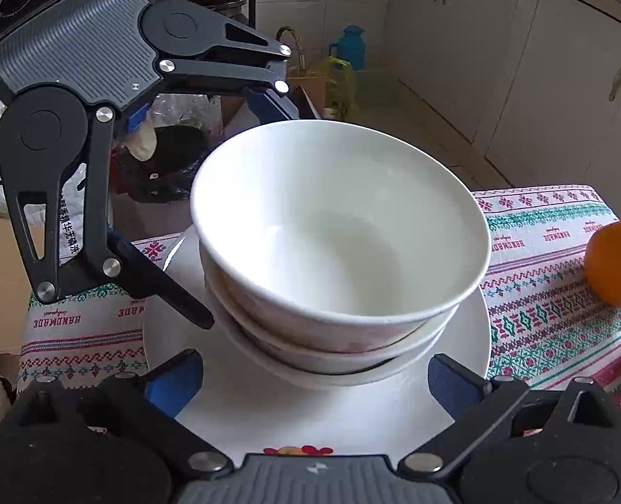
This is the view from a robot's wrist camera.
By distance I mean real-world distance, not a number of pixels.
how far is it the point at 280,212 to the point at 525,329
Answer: 197 mm.
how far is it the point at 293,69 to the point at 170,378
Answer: 1389 mm.
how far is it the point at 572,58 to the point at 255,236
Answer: 1068 mm.
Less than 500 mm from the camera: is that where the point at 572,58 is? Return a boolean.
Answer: False
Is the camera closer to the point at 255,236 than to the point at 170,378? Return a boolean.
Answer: False
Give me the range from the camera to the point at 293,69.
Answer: 1280 mm.
